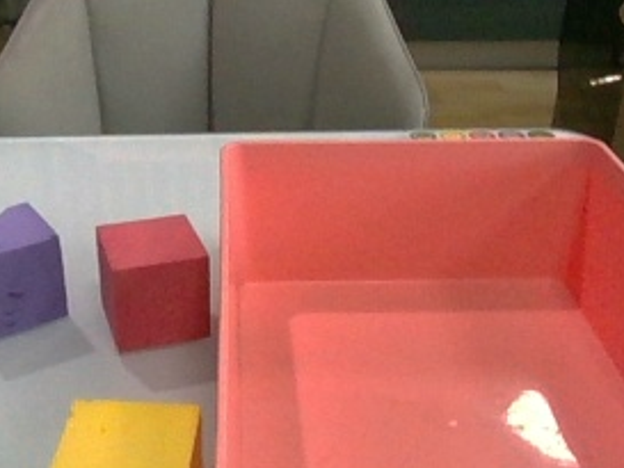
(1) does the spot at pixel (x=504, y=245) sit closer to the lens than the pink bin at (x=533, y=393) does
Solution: No
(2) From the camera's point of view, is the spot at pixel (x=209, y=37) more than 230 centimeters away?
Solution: No
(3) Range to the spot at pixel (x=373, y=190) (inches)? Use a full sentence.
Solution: In this image, the depth of the spot at pixel (x=373, y=190) is roughly 23.9 inches.
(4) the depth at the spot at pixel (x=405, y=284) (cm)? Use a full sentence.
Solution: The depth of the spot at pixel (x=405, y=284) is 63.5 centimeters.
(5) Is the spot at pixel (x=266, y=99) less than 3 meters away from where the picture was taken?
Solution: Yes
